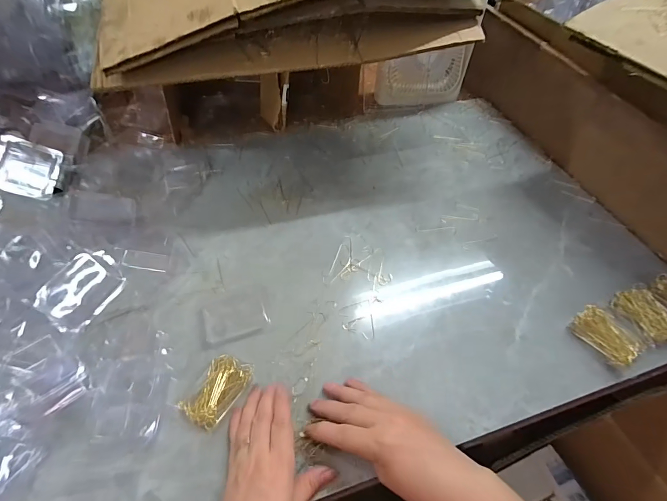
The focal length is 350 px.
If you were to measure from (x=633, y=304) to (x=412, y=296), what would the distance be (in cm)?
29.1

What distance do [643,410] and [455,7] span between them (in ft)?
2.148

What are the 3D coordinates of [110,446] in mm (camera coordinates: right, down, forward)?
(-221, 194, 348)

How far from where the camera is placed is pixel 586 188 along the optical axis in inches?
25.23

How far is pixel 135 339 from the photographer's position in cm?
42.0

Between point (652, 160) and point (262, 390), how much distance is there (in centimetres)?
63.1

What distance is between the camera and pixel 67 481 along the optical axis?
12.94 inches

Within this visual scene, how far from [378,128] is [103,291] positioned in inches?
21.95

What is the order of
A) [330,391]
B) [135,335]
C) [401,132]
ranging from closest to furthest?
1. [330,391]
2. [135,335]
3. [401,132]

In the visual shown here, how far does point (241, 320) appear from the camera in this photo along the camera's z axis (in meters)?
0.442

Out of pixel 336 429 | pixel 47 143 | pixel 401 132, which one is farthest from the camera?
pixel 401 132

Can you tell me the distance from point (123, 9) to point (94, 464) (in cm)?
54.8

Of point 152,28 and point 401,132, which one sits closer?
point 152,28

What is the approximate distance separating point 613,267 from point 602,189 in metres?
0.189

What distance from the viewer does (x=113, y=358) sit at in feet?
1.305

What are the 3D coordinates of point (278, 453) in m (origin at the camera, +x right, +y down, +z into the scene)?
(-0.049, 0.181, 0.314)

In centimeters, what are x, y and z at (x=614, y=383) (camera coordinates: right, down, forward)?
(32.7, 15.5, 40.8)

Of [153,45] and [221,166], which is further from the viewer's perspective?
[221,166]

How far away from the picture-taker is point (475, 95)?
83.9cm

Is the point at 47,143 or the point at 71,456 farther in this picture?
the point at 47,143

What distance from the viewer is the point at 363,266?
49.6 centimetres

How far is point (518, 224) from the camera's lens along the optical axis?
566 mm

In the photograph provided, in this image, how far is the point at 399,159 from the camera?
66.1 cm
